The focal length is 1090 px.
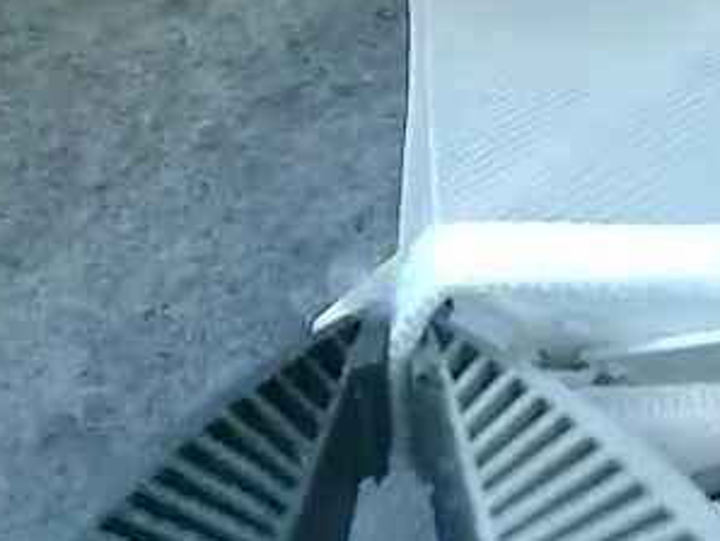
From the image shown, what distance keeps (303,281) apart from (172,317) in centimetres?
3.4

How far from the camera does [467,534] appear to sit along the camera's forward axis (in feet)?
0.307

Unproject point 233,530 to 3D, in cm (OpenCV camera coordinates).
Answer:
(-1.0, 2.1, 9.4)

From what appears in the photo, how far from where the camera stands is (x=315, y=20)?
0.324 meters

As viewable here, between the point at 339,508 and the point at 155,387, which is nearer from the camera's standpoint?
the point at 339,508

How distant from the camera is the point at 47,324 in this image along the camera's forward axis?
0.947 feet

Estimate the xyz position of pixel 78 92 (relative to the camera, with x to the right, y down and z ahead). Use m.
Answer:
(-0.083, -0.053, 0.326)

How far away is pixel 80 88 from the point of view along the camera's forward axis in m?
0.326

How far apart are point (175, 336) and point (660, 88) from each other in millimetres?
137

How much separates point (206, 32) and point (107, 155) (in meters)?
0.049

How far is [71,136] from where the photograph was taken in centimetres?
31.9

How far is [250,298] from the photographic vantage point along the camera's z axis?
11.08 inches

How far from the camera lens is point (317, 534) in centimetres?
10.2

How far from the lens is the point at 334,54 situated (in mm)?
317

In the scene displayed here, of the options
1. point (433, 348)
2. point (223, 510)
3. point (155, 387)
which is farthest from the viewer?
point (155, 387)

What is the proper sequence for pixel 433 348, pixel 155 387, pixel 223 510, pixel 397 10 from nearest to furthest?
pixel 223 510 < pixel 433 348 < pixel 155 387 < pixel 397 10

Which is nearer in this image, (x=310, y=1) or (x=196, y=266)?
(x=196, y=266)

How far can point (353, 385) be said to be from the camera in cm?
11.6

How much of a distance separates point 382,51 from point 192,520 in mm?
235

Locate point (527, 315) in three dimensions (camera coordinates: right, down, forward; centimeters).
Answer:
(1.8, 0.5, 12.0)

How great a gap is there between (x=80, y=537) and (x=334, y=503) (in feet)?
0.082

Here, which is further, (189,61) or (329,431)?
(189,61)
